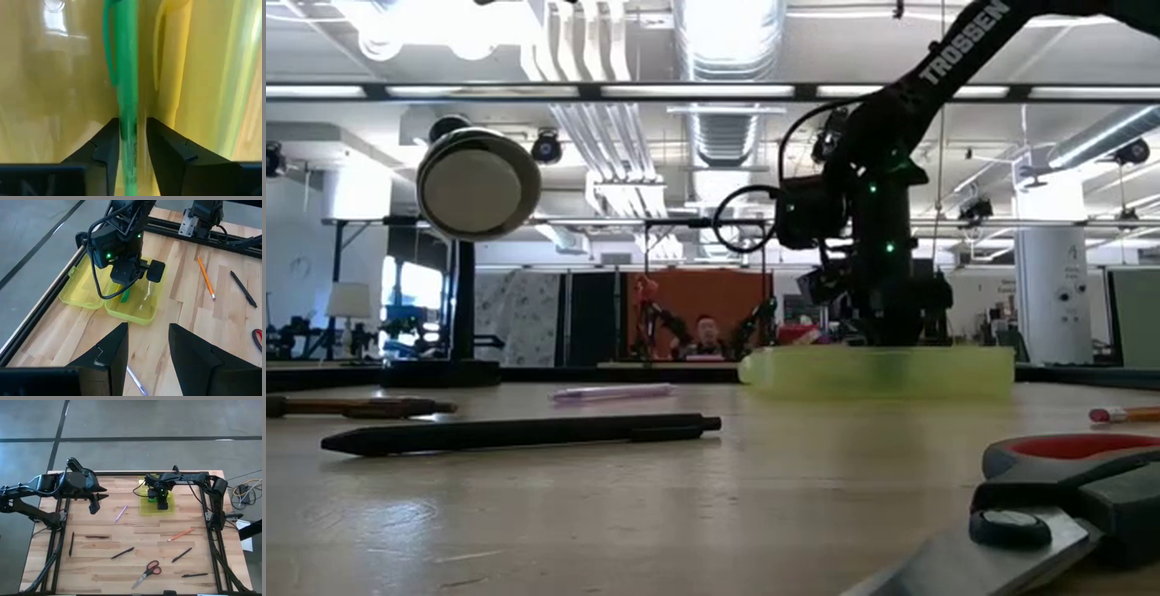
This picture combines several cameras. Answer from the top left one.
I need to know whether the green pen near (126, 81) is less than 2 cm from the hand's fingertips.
No
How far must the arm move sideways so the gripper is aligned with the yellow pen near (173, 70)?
My estimate is 1.8 cm right.
